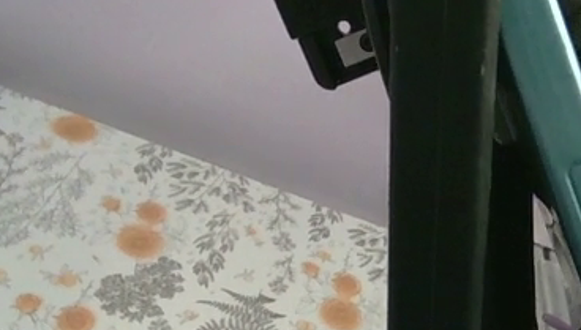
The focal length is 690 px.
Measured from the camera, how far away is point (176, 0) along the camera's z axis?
729mm

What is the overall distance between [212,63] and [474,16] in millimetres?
700

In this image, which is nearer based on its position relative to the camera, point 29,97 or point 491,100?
point 491,100

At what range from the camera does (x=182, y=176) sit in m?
0.724

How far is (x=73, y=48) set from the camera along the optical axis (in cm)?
78.3

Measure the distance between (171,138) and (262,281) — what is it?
0.836 feet

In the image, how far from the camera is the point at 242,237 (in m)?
0.677

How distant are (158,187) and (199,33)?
0.566ft

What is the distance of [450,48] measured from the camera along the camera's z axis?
0.246 feet

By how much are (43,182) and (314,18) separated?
1.725ft

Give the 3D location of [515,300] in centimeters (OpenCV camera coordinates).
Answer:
(3.1, 1.9, 9.3)

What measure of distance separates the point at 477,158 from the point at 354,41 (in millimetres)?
128

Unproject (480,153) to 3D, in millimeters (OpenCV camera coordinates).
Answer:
(22, -1, 76)

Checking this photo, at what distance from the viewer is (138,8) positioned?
743 millimetres

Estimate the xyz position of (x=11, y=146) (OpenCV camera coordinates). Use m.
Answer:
(-0.272, -0.019, 0.688)

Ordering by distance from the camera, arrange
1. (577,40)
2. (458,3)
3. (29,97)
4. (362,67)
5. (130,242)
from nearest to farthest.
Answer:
1. (458,3)
2. (362,67)
3. (577,40)
4. (130,242)
5. (29,97)

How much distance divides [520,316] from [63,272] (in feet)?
1.769

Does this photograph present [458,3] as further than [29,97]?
No

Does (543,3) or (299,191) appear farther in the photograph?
(299,191)

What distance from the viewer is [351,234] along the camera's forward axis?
2.380 ft

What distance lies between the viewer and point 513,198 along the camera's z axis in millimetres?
91

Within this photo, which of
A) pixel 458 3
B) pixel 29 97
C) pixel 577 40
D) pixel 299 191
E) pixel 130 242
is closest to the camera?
pixel 458 3

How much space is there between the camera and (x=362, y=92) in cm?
74.2
